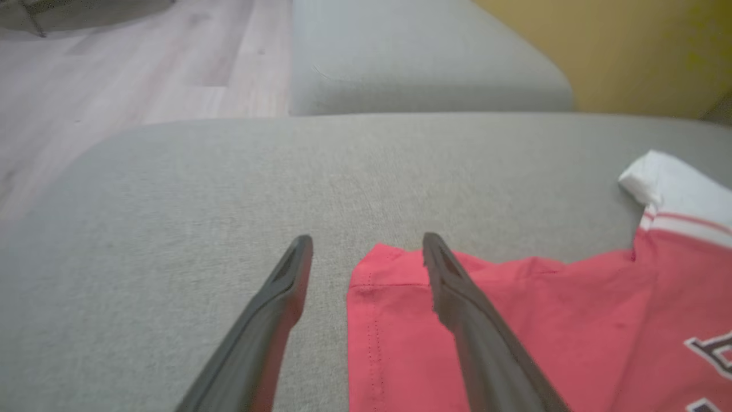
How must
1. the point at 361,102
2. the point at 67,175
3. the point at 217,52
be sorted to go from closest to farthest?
the point at 67,175 < the point at 361,102 < the point at 217,52

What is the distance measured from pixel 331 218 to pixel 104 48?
1524mm

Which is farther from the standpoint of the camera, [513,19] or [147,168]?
[513,19]

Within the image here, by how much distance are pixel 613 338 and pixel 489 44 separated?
579 mm

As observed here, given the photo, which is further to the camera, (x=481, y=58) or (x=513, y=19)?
(x=513, y=19)

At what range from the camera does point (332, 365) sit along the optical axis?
0.490 ft

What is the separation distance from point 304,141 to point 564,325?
25.2cm

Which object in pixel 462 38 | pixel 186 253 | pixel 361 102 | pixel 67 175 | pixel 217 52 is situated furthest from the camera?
pixel 217 52

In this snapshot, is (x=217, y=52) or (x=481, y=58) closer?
(x=481, y=58)

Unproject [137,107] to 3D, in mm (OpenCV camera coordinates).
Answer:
(-728, -290, 871)

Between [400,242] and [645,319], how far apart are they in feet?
0.515

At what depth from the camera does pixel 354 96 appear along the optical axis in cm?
46.6

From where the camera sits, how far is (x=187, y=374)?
0.468 ft

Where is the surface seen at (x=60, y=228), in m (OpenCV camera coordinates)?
(-0.232, 0.023, 0.201)

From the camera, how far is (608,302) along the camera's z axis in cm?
16.5

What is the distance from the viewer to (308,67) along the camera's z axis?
1.625 ft

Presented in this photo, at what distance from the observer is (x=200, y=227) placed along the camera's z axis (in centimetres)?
20.3

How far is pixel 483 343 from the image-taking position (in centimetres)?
6.3

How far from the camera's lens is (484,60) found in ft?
1.688

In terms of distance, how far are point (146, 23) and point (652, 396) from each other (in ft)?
6.350

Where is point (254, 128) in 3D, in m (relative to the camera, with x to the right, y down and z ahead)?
(-0.117, -0.073, 0.294)

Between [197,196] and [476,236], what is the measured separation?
0.727 feet

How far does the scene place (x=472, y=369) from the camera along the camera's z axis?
0.064 metres
